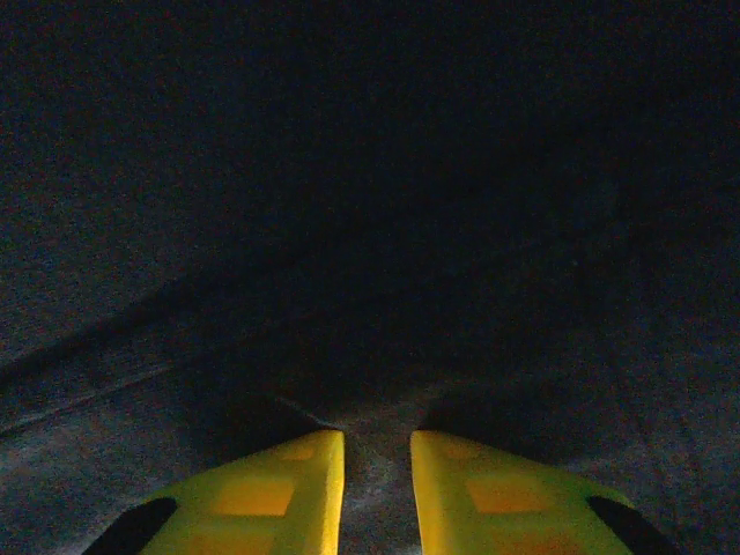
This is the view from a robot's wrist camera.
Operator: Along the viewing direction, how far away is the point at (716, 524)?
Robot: 10.5 centimetres
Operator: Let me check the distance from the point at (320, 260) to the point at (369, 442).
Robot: 4.0 centimetres
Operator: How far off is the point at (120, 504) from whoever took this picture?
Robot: 9.6 centimetres
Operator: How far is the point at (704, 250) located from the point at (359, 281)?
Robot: 5.3 centimetres
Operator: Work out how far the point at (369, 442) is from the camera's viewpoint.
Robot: 8.8 centimetres
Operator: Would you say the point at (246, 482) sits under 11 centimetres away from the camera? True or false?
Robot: true
